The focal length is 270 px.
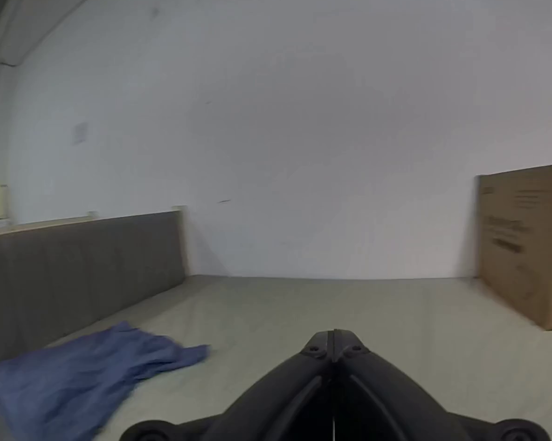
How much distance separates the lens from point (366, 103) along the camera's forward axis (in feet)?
3.624

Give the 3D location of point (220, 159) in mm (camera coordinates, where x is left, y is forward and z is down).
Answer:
(295, 1356, -315)

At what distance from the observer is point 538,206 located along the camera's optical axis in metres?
0.520

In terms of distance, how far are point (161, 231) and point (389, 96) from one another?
125.9cm

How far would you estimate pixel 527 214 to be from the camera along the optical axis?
0.583 metres

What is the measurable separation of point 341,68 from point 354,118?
272 millimetres

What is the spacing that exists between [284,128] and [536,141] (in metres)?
1.300

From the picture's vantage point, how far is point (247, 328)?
76.2cm

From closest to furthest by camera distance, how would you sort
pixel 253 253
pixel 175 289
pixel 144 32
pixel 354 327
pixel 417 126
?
pixel 354 327 < pixel 417 126 < pixel 175 289 < pixel 253 253 < pixel 144 32

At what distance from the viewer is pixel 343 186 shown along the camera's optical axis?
3.850ft

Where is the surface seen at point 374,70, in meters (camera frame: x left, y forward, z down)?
(-0.440, 1.075, -0.731)

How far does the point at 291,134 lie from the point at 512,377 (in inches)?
48.84

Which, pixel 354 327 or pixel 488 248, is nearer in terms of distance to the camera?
pixel 354 327

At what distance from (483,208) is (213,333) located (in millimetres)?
1199

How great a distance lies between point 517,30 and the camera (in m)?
0.769

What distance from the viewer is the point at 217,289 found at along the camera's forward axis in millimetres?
1148

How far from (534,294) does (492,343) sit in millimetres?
262

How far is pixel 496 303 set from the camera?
0.677m

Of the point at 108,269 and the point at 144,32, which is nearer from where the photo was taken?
the point at 108,269

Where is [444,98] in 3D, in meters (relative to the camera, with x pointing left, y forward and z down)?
(-0.761, 0.983, -0.589)

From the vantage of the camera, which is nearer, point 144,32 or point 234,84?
point 234,84

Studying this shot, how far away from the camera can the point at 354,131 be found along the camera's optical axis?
113.5 centimetres

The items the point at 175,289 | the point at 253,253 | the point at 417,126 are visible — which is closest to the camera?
the point at 417,126
